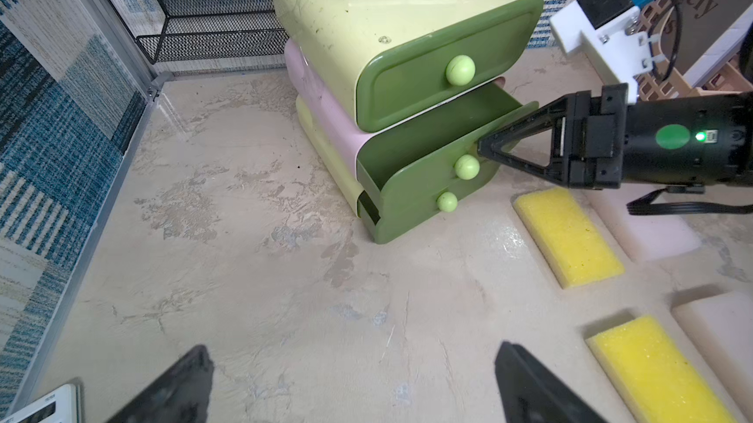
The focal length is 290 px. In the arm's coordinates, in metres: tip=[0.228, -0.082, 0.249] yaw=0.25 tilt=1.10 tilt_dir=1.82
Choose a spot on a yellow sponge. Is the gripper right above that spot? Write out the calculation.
Yellow sponge: pixel (579, 255)
Spot straight below the gripper: (360, 402)
Error right in the image ≈ 0.256 m
Error up in the image ≈ 0.131 m
Image right, in the arm's axes = (cos(yaw), sin(yaw)) = (cos(0.25), sin(0.25)) = (0.969, 0.247)
Image up, in the arm's axes = (-sin(yaw), cos(yaw)) = (-0.247, 0.969)
Move = error right · image right + error up · image up = 0.256 · (0.969, 0.247) + 0.131 · (-0.247, 0.969) = (0.216, 0.190) m
New position = tip + move = (0.228, -0.082) + (0.216, 0.190) = (0.444, 0.108) m
Length of the move = √(0.216² + 0.190²) = 0.288 m
Lined up (within 0.02 m)? 0.288 ≥ 0.02, so no
